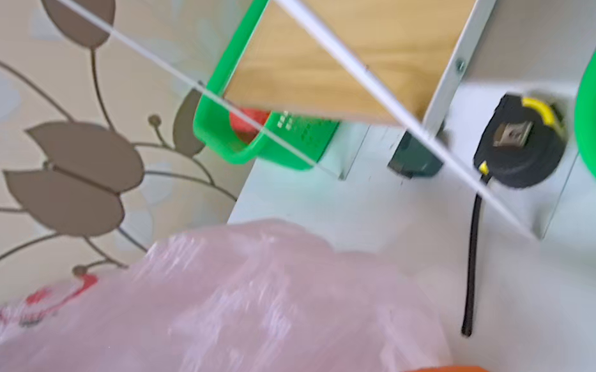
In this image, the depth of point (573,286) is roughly 0.264 m.
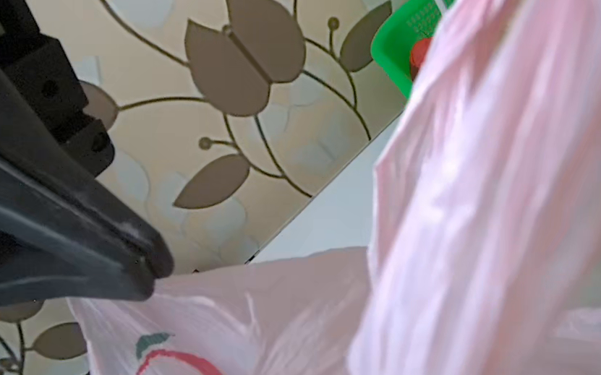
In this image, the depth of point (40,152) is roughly 0.139 m.
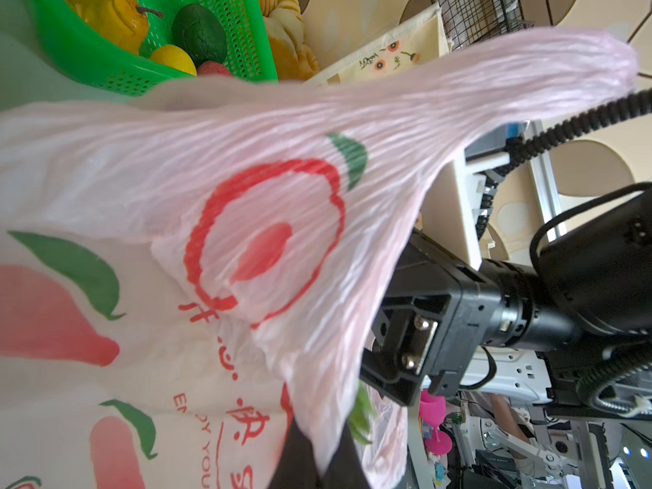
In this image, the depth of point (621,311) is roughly 0.136 m.
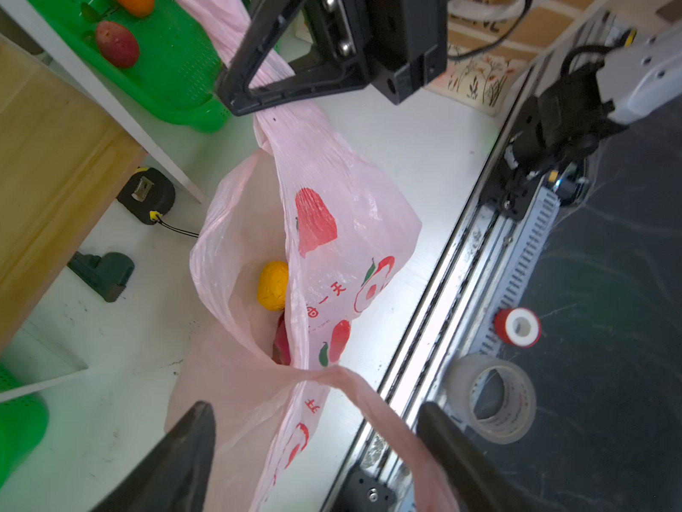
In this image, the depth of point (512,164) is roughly 0.466 m.
